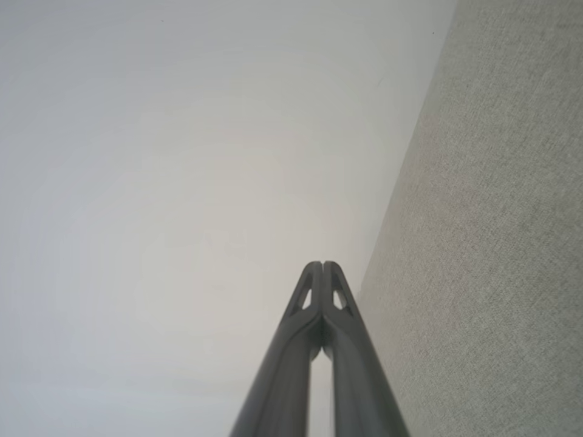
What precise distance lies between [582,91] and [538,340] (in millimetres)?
135

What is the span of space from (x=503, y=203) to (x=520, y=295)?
0.199 feet

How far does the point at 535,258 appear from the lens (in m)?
0.156

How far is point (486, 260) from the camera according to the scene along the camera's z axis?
7.75 inches

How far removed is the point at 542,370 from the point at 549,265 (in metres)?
0.057

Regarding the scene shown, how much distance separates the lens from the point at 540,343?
0.484 feet

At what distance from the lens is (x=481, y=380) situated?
0.623 ft

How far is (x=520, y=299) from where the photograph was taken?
0.540 feet

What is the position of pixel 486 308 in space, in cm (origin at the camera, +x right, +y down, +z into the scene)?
(13.4, 6.2, 19.2)

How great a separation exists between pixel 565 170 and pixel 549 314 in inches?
3.05

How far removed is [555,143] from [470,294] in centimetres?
11.7

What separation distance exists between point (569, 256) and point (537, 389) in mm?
75

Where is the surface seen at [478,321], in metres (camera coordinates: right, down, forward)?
(0.132, 0.074, 0.199)

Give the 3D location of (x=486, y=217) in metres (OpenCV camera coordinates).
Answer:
(0.140, -0.001, 0.201)

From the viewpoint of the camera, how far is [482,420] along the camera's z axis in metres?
0.184

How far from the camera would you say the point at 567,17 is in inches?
5.84

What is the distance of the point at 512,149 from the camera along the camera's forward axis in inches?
7.21

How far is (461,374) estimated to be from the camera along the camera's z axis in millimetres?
211
